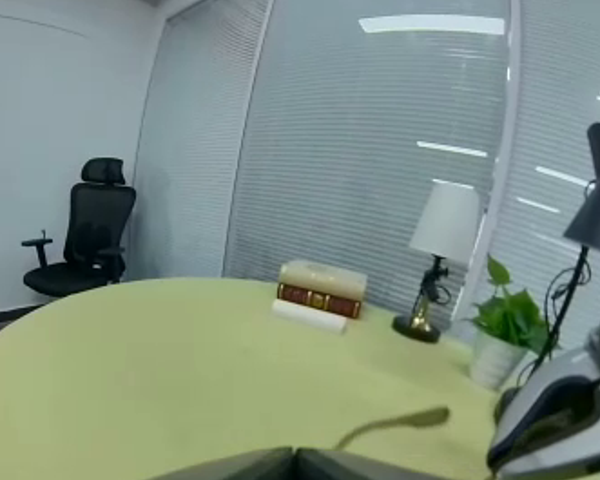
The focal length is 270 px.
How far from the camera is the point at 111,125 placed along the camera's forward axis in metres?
1.755

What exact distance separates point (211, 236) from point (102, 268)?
2.973 ft

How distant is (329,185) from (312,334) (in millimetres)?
705

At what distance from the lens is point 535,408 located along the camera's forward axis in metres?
0.136

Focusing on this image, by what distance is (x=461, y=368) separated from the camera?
480mm

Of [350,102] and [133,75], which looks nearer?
[350,102]

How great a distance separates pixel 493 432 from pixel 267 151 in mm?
1252

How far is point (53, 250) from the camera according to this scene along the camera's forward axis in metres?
1.556

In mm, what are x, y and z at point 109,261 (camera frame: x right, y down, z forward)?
(-1224, 87, 1554)

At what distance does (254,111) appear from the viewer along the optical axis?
1305 mm

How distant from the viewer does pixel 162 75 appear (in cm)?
177.5

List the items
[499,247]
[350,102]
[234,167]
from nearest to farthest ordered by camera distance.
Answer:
[499,247] → [350,102] → [234,167]

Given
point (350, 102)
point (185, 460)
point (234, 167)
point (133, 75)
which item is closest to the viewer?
point (185, 460)

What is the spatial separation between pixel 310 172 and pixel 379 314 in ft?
2.089

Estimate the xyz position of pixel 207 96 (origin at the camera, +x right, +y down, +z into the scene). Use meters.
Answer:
(-0.505, -0.832, 1.497)

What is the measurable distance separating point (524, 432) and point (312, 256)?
98.8 centimetres

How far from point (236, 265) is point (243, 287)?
1.856 feet

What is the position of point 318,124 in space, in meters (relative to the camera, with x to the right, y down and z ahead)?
(0.075, -0.477, 1.129)

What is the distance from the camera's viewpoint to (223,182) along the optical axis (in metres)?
1.387

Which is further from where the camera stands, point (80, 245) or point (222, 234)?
point (80, 245)

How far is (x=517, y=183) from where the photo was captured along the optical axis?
0.756m

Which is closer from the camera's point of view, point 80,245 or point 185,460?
point 185,460

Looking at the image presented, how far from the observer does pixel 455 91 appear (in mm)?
867
